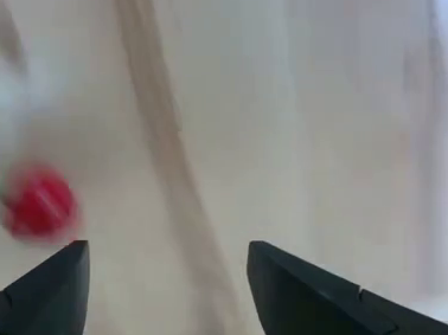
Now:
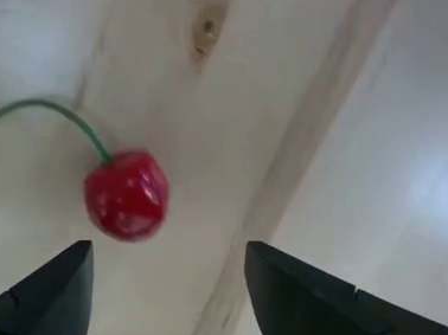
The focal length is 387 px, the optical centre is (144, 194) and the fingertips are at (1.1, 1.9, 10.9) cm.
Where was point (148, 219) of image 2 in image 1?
[63, 219]
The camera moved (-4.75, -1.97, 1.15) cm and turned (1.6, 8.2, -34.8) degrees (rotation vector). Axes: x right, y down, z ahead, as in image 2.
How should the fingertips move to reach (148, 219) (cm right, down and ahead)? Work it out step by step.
In image 1: (63, 219)
Lens distortion: small
Without the rotation = (63, 219) rotated by (-1.6, -8.2, 34.8) degrees = (3, 161)
Shift in x = 3 - 148 = -145 px
Pixels from centre = 3 - 144 = -141 px
Depth = (focal length × move right - pixels from centre × move ahead) / shift = (387 × (-4.75) - (-141) × 1.15) / (-145) = (-1838.25 - (-162.15)) / (-145) = -1676.1 / (-145) = 11.6 cm
Right of the camera = (x - centre x) × depth / focal length = (148 - 144) × 11.6 / 387 = 0.1 cm
Down from the camera = (y - centre y) × depth / focal length = (219 - 194) × 11.6 / 387 = 0.7 cm
Offset = (right, down, depth) - fingertips = (0.1, 0.7, 11.6) - (1.1, 1.9, 10.9) = (-1.0, -1.2, 0.7) cm
Would closing now pinch that exact spot? maybe
